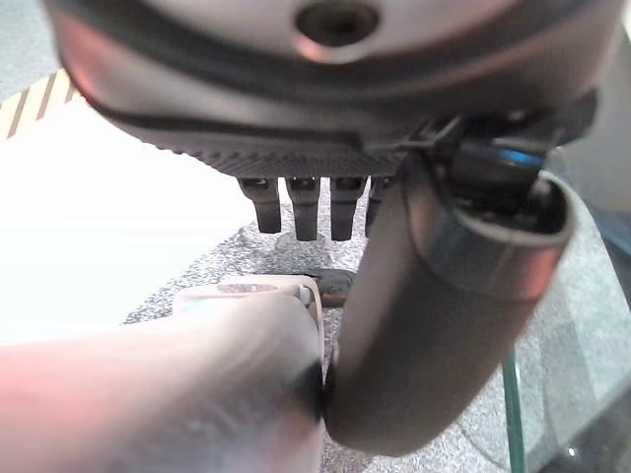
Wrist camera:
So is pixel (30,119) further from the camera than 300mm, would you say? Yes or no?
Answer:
yes
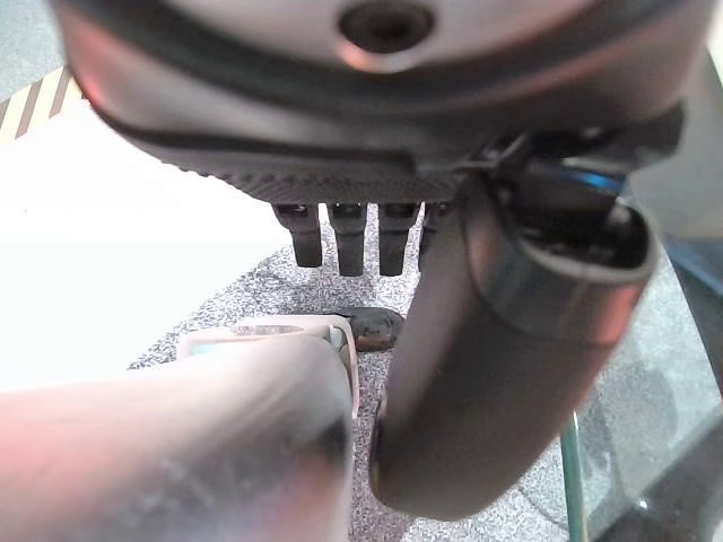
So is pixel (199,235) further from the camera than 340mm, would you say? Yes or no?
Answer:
yes
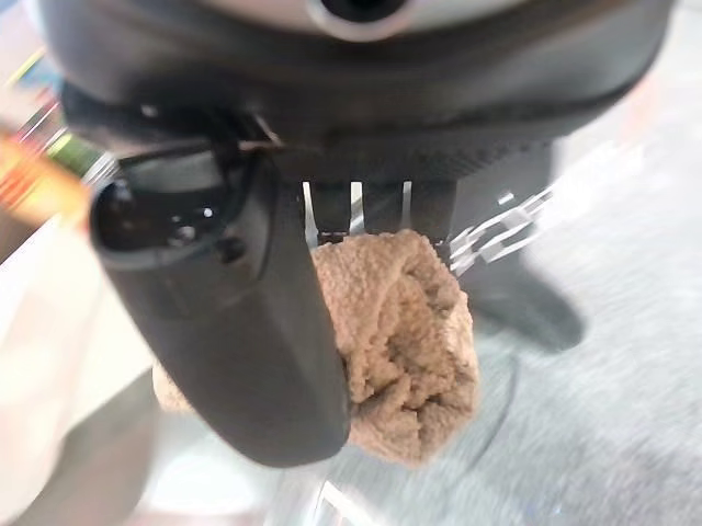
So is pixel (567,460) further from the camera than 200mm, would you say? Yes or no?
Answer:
yes
